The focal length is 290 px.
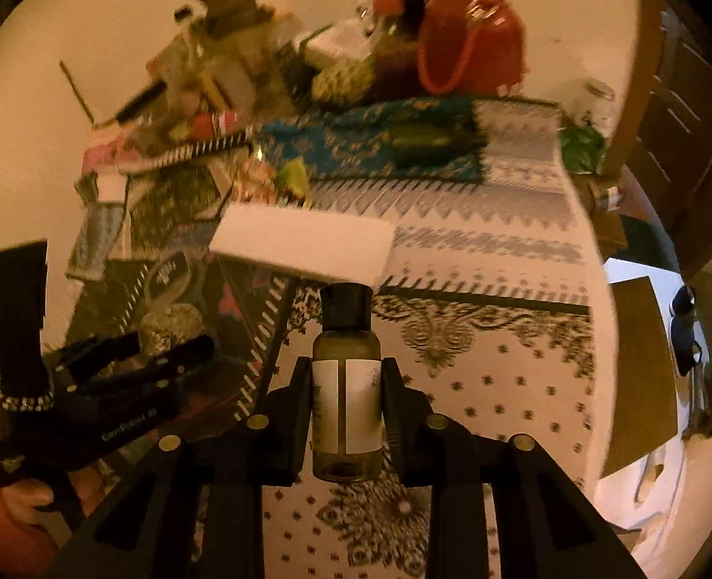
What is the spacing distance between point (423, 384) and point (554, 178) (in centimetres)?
22.2

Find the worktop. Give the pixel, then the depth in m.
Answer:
(516, 361), 0.157 m

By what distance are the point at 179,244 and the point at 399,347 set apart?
26.2 centimetres

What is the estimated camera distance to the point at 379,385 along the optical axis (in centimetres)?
10.7

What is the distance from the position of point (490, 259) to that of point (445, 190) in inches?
2.94

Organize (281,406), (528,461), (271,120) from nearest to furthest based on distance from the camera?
(528,461) < (281,406) < (271,120)

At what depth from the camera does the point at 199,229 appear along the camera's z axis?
278 mm

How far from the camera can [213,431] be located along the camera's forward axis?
172mm

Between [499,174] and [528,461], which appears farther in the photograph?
[499,174]

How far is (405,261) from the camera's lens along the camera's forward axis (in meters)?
0.206

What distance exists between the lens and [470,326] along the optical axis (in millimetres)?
174

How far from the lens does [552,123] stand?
0.187 metres

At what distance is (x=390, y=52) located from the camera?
229 millimetres

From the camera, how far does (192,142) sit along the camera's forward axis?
0.987 feet

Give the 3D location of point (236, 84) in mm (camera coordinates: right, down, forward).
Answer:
(-167, -295, 310)

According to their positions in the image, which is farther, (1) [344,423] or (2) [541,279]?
(2) [541,279]

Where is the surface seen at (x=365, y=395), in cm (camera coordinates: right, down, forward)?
(0.4, 3.9, 10.2)

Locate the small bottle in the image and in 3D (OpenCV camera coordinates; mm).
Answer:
(347, 385), at (-3, 35, 101)
